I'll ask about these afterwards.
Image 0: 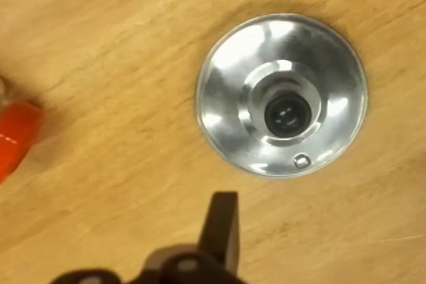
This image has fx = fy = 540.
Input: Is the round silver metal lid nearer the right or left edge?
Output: Right
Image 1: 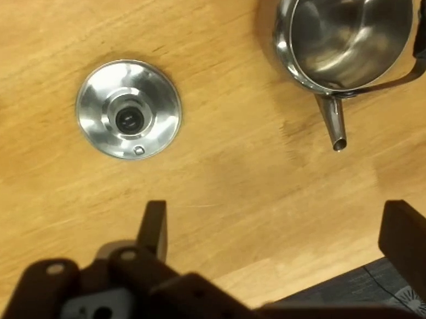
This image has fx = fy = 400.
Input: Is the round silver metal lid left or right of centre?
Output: Left
